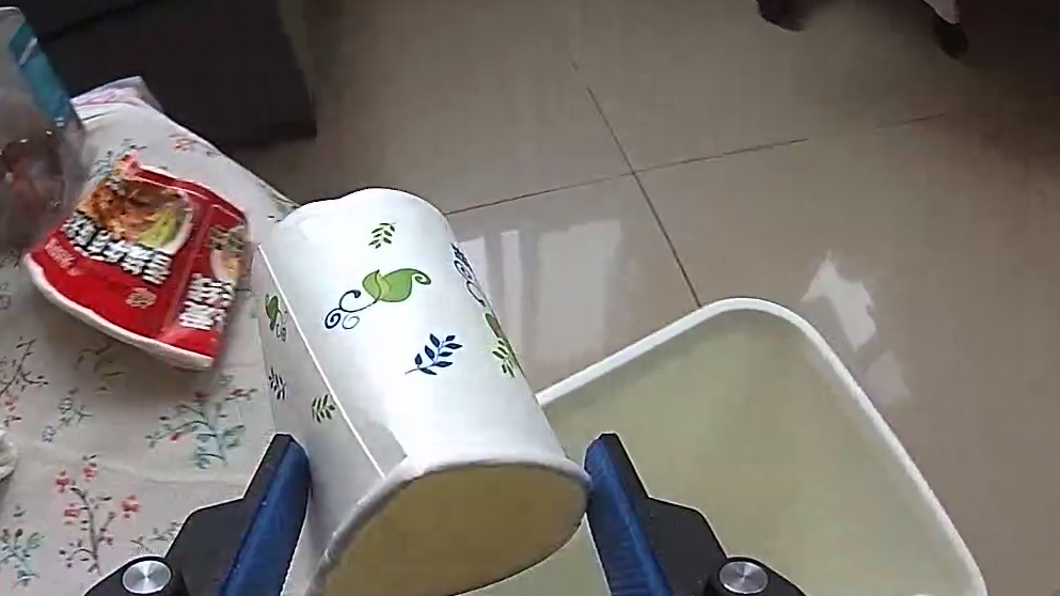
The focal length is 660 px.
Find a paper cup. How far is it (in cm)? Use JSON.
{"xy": [446, 486], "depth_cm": 9.5}
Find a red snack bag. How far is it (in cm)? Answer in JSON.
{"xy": [149, 260], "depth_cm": 29.2}
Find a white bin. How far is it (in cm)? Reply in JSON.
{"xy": [737, 413], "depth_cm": 33.1}
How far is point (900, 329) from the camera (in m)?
0.553
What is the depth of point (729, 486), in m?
0.370
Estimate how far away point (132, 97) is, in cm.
44.7
